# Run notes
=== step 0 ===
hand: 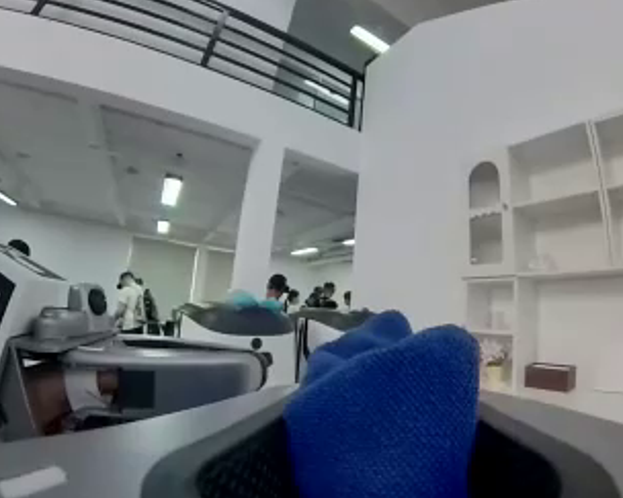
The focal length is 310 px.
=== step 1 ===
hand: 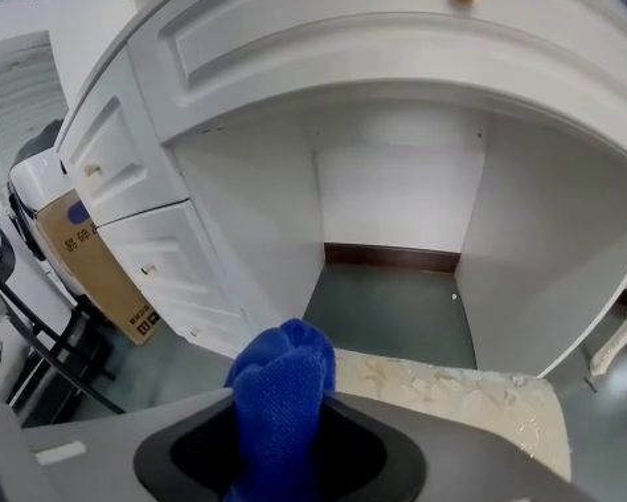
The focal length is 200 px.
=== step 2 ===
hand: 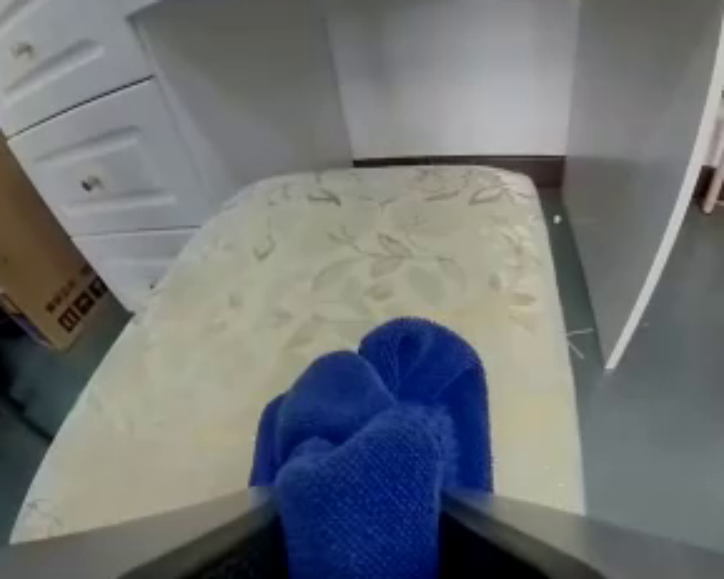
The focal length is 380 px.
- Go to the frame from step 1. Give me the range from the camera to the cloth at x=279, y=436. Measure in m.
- roughly 0.06m
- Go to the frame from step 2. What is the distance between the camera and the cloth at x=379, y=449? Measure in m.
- roughly 0.09m
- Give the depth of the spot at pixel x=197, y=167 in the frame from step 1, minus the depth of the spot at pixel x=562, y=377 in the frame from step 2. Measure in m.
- 0.09m
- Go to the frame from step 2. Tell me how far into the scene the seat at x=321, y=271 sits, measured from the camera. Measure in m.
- roughly 0.20m
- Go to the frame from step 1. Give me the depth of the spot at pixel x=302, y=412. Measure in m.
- roughly 0.07m
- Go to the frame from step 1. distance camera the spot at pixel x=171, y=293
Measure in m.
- roughly 0.38m
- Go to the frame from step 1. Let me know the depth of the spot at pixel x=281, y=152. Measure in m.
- roughly 0.46m
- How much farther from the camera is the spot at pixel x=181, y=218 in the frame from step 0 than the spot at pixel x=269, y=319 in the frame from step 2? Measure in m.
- 5.41m
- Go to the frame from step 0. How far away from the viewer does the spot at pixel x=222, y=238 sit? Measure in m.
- roughly 5.67m
